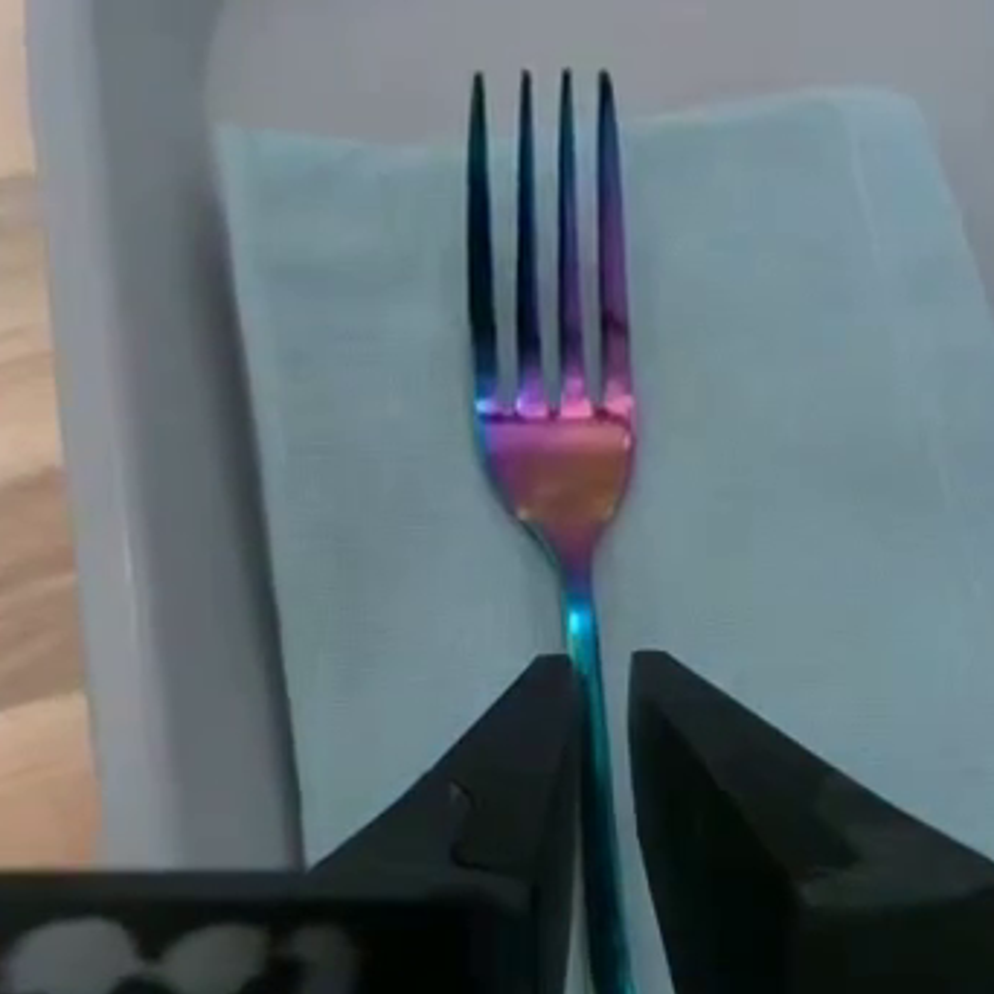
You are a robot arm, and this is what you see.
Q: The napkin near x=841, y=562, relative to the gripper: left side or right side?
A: right
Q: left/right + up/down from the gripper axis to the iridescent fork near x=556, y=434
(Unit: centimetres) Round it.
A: 1 to the left; 2 up
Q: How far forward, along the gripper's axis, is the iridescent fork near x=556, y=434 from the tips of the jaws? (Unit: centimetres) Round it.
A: 4
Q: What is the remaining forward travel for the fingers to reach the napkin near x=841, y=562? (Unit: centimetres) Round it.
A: 4
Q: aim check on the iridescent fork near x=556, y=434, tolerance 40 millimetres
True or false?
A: True
